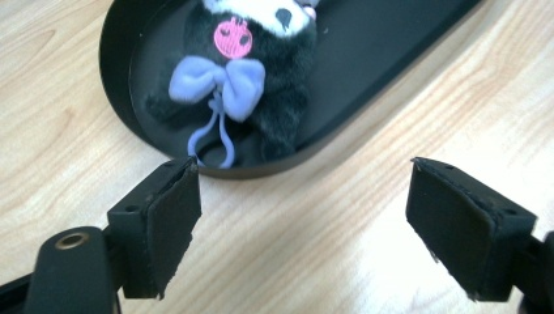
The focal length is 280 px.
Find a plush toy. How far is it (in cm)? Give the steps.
Pixel: (243, 67)
Edges: (171, 77), (305, 85)
Apparent size = sqrt((305 - 171)^2 + (85 - 77)^2) = 134 px
True size ≈ 6.7 cm
Depth = focal length * true size / apparent size = 280 * 6.7 / 134 = 14.0 cm
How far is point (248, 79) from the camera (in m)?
0.133
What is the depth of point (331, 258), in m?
0.156
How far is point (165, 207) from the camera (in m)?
0.074
